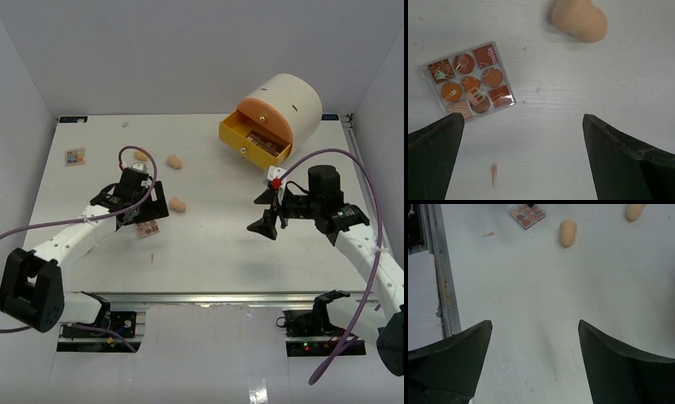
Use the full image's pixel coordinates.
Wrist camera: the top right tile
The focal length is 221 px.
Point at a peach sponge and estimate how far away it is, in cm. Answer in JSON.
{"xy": [579, 15], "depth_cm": 18.5}
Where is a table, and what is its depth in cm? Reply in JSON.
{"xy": [646, 86], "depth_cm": 26.5}
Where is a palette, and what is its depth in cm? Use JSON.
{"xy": [468, 81], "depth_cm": 20.7}
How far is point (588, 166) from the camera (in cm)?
27.9
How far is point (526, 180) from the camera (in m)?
0.262
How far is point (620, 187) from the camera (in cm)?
8.7
